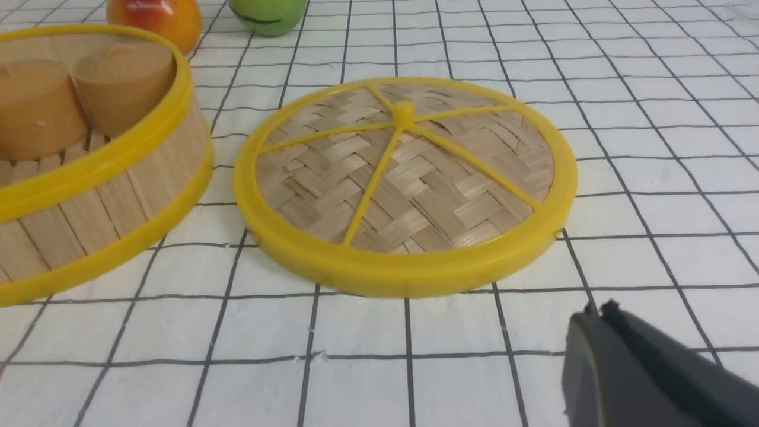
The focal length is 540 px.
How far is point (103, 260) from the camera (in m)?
0.303
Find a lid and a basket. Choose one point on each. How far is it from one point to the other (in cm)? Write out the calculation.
Lid: pixel (401, 165), depth ≈ 32.1 cm
Basket: pixel (96, 197), depth ≈ 28.3 cm
Gap in the image plane ≈ 16.2 cm
Depth gap = 32.1 - 28.3 = 3.8 cm
Total distance = sqrt(gap in the image plane^2 + depth gap^2) = sqrt(16.2^2 + 3.8^2) = 16.6 cm
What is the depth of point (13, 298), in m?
0.288
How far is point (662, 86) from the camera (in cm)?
45.2
